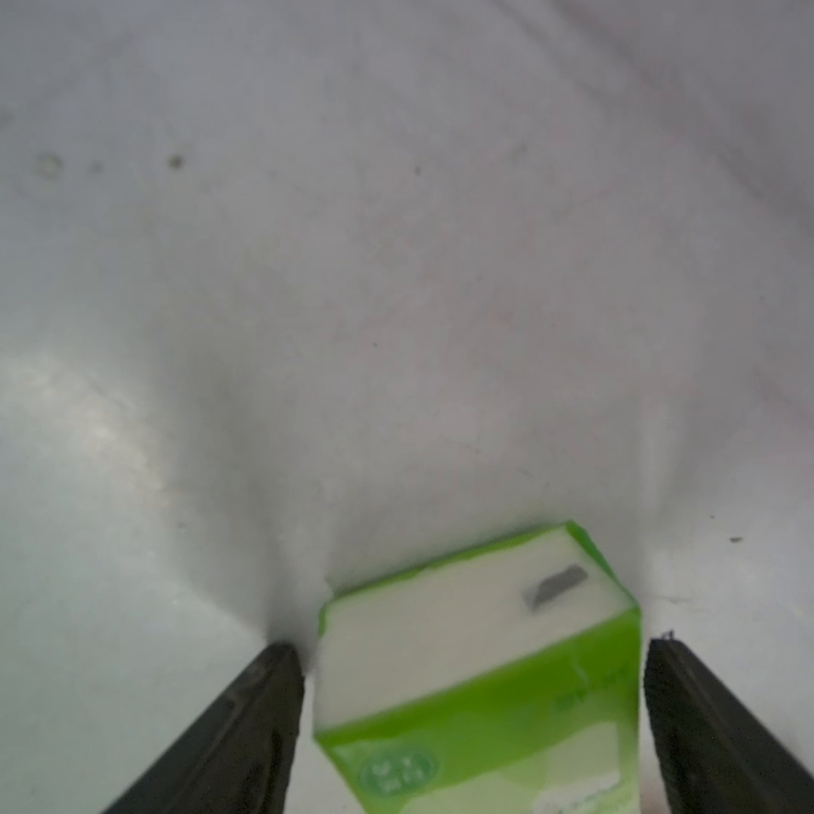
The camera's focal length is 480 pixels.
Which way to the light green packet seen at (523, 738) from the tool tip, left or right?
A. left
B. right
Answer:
B. right
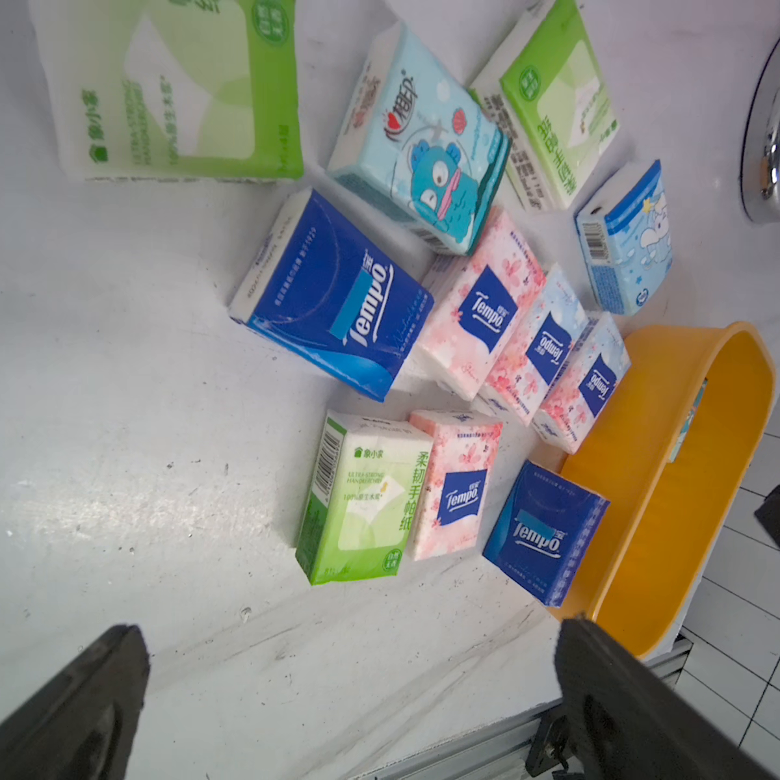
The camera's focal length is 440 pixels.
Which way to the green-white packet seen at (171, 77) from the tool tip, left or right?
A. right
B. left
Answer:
B. left
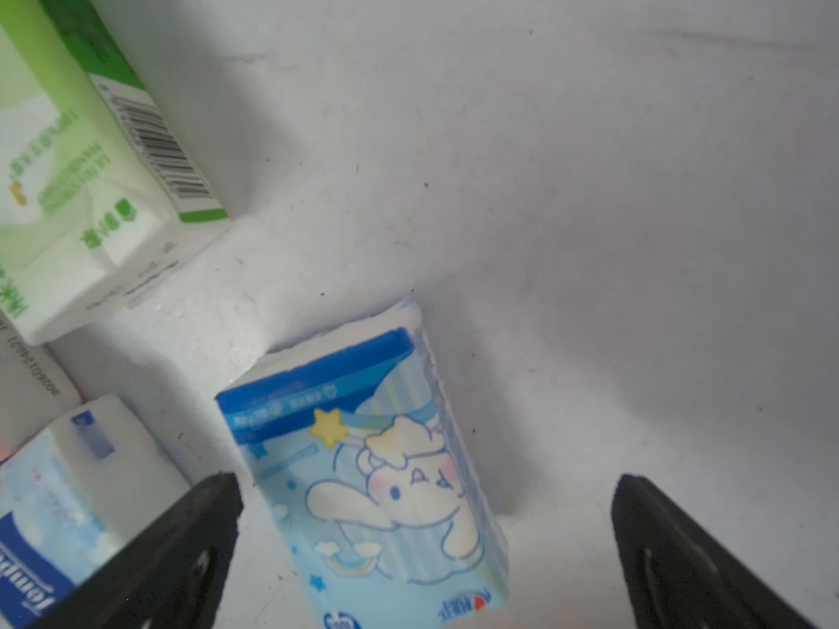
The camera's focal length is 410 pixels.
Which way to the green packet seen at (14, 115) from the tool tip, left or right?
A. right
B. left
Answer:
B. left
